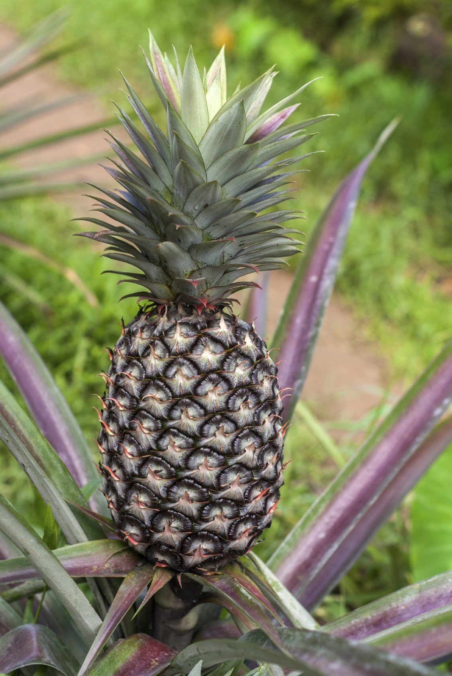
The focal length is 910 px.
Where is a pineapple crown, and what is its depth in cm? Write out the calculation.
Position in the image: (201, 185)
Opposite edges: (175, 301), (223, 47)
Size in pixels = sqrt((223 - 175)^2 + (301 - 47)^2) = 258 px
Real size: about 15.7 cm
Depth = focal length * real size / size in pixels = 910 * 15.7 / 258 = 55.4 cm
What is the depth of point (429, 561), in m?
0.783
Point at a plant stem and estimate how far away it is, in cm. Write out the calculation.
Position in the image: (177, 612)
Opposite edges: (169, 646), (184, 576)
Size in pixels = sqrt((184 - 169)^2 + (646 - 576)^2) = 72 px
Real size: about 4.8 cm
Depth = focal length * real size / size in pixels = 910 * 4.8 / 72 = 60.7 cm
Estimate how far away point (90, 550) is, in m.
0.561
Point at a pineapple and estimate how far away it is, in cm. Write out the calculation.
Position in the image: (189, 319)
Opposite edges: (185, 570), (222, 51)
Size in pixels = sqrt((222 - 185)^2 + (570 - 51)^2) = 520 px
Real size: about 31.6 cm
Depth = focal length * real size / size in pixels = 910 * 31.6 / 520 = 55.3 cm
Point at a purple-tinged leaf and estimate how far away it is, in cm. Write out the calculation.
Position in the image: (317, 282)
Opposite edges: (285, 418), (394, 121)
Size in pixels = sqrt((394 - 285)^2 + (418 - 121)^2) = 316 px
Real size: about 24.9 cm
Depth = focal length * real size / size in pixels = 910 * 24.9 / 316 = 71.7 cm
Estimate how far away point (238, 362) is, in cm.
55.2
